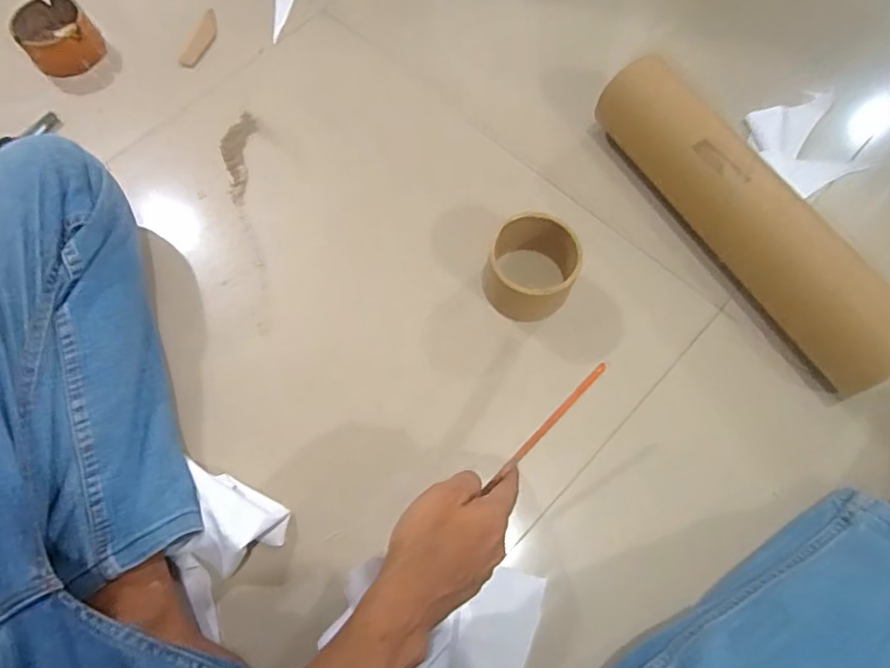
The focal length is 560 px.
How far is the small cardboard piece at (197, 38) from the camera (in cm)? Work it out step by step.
Edge pixels: (214, 11), (182, 67)
Real size ~ 7.9 cm
Apparent size = sqrt((214 - 182)**2 + (67 - 11)**2) = 64 px
Depth = focal length * real size / apparent size = 560 * 7.9 / 64 = 69.1 cm
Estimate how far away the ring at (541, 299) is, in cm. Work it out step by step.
Edge pixels: (530, 212), (530, 322)
Real size ~ 10.5 cm
Apparent size = 322 - 212 = 110 px
Depth = focal length * real size / apparent size = 560 * 10.5 / 110 = 53.5 cm
